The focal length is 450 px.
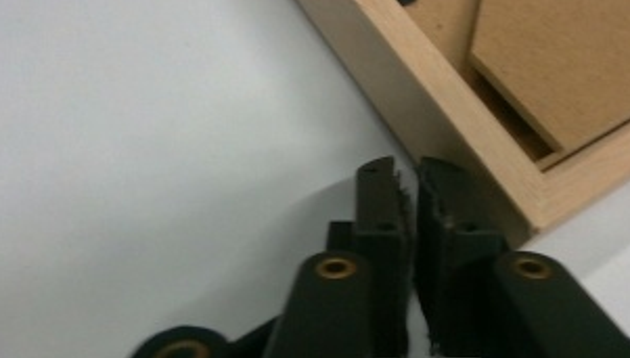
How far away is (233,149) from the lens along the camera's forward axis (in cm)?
12.2

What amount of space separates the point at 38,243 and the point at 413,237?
0.09 m

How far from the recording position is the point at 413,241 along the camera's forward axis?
0.288 ft

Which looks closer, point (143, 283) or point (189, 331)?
point (189, 331)

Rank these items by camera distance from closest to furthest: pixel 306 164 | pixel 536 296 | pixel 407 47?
pixel 536 296 < pixel 407 47 < pixel 306 164

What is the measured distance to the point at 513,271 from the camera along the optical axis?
0.06 meters

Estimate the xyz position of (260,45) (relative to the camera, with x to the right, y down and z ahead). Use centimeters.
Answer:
(-1.6, -4.0, 13.8)

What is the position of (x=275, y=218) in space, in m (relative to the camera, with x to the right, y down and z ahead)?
(-0.009, 0.010, 0.113)

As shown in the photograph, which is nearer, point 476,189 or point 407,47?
point 476,189

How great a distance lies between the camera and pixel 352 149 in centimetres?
12.2

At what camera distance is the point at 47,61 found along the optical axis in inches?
5.29

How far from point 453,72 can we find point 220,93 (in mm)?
65

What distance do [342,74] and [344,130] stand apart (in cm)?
1.9

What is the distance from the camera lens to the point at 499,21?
0.10 m

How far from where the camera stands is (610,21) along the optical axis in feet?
0.34

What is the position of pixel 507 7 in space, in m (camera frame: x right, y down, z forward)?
(0.046, -0.041, 0.104)

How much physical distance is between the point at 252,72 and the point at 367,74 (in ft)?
0.12

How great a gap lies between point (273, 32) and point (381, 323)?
0.10 m

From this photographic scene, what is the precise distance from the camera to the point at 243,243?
0.361ft

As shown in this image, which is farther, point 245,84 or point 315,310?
point 245,84

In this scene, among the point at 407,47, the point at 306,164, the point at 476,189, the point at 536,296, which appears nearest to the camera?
the point at 536,296

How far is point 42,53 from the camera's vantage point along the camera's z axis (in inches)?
5.34

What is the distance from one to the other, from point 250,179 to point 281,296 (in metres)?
0.03
